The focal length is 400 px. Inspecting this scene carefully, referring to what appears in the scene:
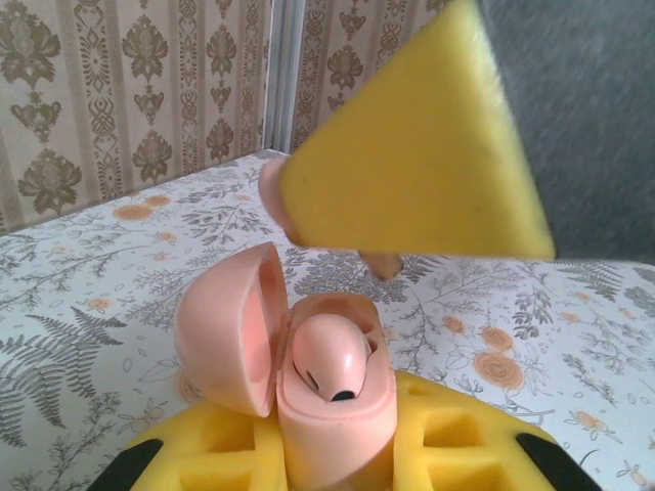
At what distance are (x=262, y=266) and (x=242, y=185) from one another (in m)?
0.507

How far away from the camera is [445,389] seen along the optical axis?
7.7 centimetres

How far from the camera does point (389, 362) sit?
0.237ft

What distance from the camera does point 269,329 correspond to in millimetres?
77

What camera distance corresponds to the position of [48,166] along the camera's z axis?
0.428 meters

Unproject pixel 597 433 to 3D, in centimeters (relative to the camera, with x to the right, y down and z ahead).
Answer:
(18.6, 13.1, 27.6)

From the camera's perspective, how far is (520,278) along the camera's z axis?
454 mm

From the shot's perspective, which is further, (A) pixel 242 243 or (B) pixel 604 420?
(A) pixel 242 243

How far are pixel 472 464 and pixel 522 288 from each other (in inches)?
16.66

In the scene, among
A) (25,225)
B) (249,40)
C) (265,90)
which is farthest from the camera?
(265,90)

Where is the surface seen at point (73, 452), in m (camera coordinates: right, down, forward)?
(-0.138, 0.111, 0.211)

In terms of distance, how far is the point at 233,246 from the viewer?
1.385 ft

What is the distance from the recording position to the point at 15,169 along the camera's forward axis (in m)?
0.400

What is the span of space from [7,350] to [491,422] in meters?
0.313

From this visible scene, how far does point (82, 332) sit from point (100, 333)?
13 millimetres

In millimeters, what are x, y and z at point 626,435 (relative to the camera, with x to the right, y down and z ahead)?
(208, 133, 278)

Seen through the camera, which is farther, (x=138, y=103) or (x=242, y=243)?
(x=138, y=103)

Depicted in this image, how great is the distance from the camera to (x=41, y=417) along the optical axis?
0.225 metres

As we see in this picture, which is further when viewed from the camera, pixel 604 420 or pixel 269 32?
pixel 269 32

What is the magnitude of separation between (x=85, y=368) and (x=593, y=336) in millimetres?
427

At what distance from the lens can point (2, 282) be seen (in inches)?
12.46

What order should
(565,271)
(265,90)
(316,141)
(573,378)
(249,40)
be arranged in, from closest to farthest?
(316,141) → (573,378) → (565,271) → (249,40) → (265,90)

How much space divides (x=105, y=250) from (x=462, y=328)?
13.42 inches
